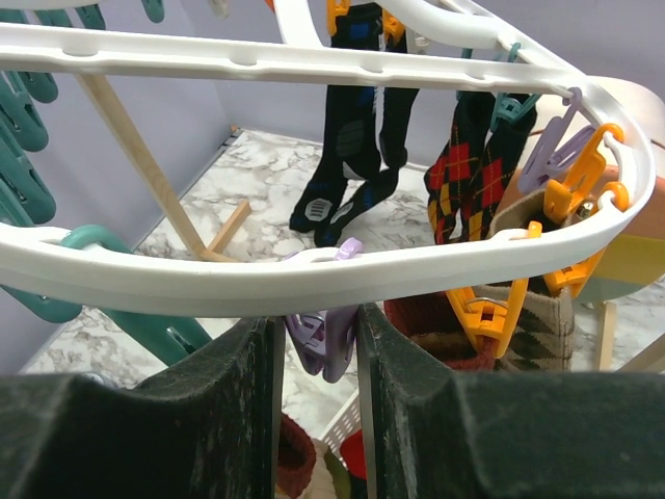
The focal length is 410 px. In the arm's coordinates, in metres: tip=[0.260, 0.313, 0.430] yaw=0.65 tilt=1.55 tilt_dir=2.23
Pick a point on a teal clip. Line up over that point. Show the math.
Teal clip: pixel (171, 338)
Going straight down, the gripper lands at: (378, 494)
Gap right in the image ≈ -0.040 m
Gap up in the image ≈ -0.023 m, after correcting for the viewing angle (in raw pixels, the point is above the landing spot)
Image right, in the arm's axes = (cos(yaw), sin(yaw)) = (cos(0.65), sin(0.65)) = (0.796, 0.605)
Image up, in the arm's axes = (-sin(yaw), cos(yaw)) = (-0.605, 0.796)
Move = gap right × image right + gap up × image up = -0.040 × (0.796, 0.605) + (-0.023) × (-0.605, 0.796) = (-0.018, -0.043) m
Target = tip + move = (0.260, 0.313) + (-0.018, -0.043) = (0.242, 0.270) m
Distance to move = √((-0.018)² + (-0.043)²) = 0.047 m
Lined up before the move (within 0.02 m)? 0.047 ≥ 0.02, so no
